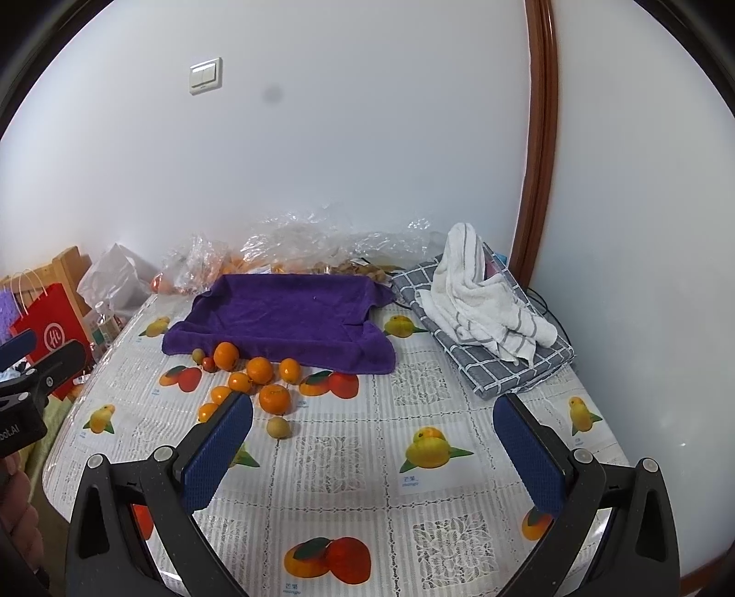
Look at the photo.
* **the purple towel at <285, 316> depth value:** 499mm.
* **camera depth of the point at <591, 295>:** 447mm.
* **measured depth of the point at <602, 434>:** 289mm.
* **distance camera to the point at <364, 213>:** 627mm.
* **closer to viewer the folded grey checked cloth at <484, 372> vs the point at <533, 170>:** The folded grey checked cloth at <484, 372>.
